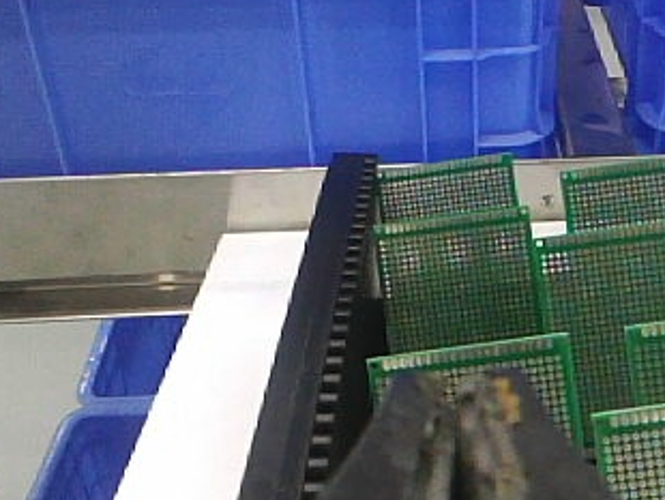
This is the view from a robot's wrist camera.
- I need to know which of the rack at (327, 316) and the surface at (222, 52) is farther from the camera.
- The surface at (222, 52).
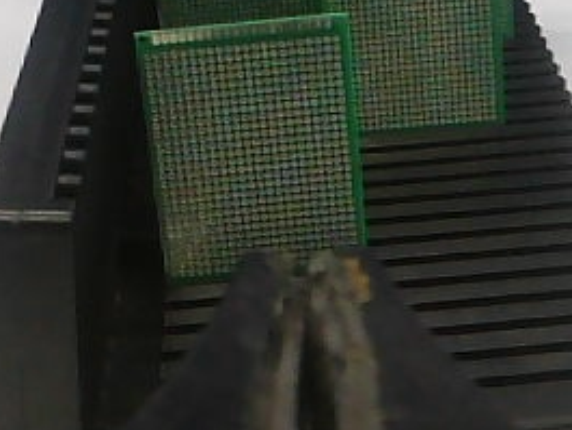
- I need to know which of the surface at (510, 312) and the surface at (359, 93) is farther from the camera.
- The surface at (359, 93).
